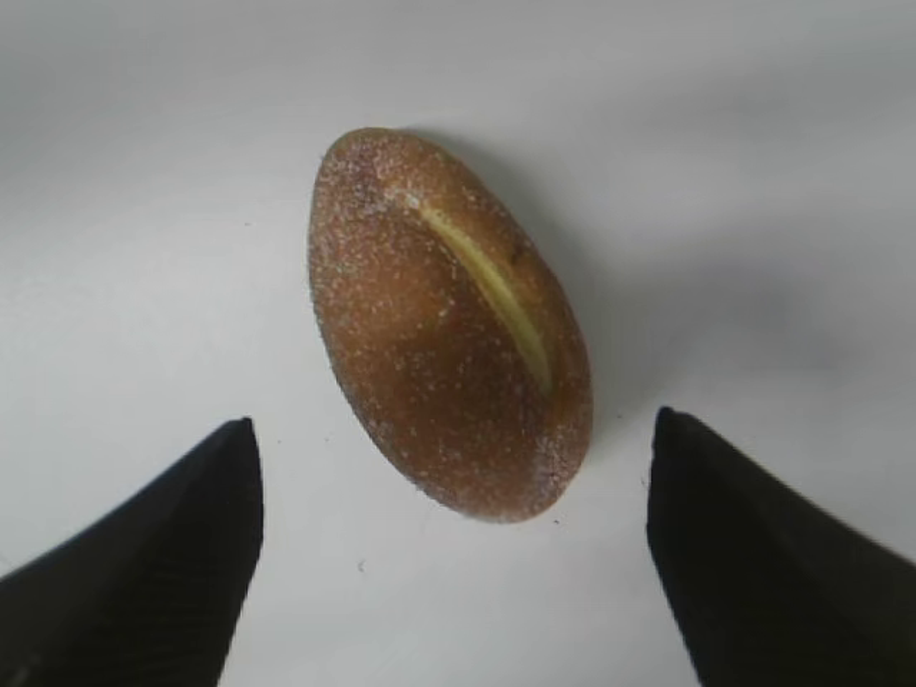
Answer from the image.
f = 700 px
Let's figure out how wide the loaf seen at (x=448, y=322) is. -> Approx. 5.9 centimetres.
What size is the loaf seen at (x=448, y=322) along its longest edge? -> Approx. 11.3 centimetres.
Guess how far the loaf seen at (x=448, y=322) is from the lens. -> Approx. 16.3 centimetres.
